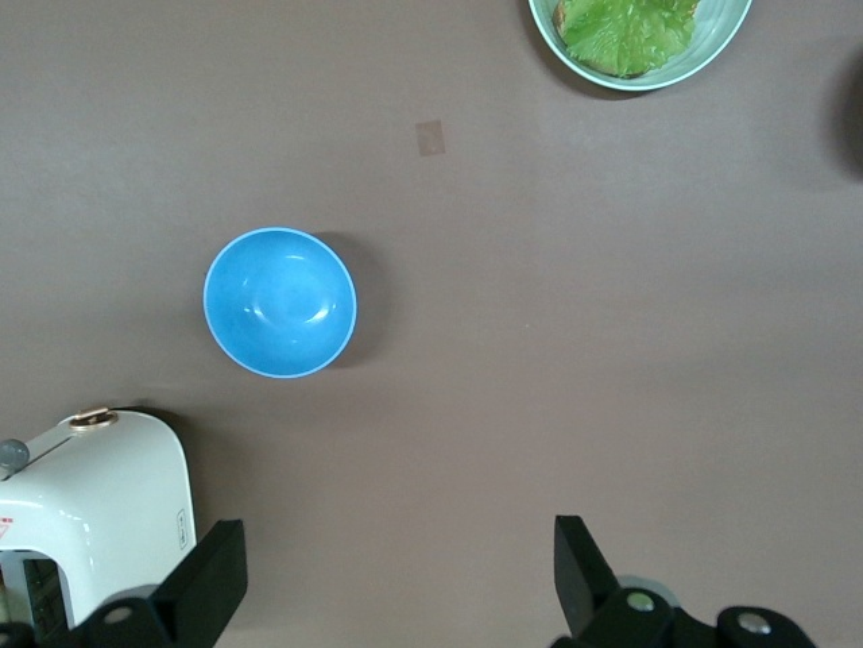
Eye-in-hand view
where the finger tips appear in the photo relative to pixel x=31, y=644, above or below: Above
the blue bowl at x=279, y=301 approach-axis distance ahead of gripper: 345 millimetres
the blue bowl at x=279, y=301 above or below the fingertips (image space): Above
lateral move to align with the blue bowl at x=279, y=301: Left: 141 millimetres
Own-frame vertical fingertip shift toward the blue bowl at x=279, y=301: Up
